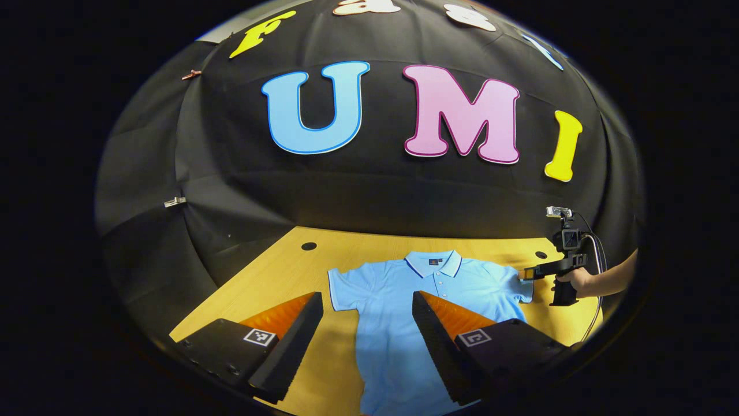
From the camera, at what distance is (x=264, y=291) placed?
383 mm

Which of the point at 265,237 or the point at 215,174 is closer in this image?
the point at 215,174

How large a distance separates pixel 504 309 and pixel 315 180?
2.106ft

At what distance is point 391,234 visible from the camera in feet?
2.130

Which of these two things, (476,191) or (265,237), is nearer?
(476,191)

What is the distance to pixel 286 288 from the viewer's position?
1.324 ft

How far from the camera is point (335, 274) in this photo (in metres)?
0.464

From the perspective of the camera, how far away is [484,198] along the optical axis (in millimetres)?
488

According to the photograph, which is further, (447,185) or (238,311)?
(447,185)

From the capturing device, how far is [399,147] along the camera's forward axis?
44.9cm

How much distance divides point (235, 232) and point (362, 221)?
540 millimetres

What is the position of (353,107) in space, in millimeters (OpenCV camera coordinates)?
(-39, -301, 402)

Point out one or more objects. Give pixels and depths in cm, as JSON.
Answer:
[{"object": "shirt", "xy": [398, 300], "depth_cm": 36.9}, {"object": "table", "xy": [277, 278], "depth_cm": 44.1}]

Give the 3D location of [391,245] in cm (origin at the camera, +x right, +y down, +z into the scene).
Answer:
(7.6, 12.6, 60.2)

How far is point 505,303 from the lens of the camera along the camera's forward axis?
0.281 m

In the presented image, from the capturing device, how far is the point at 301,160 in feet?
1.665

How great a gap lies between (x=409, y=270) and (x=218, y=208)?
29.17 inches

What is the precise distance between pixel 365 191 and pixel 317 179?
15.5 cm
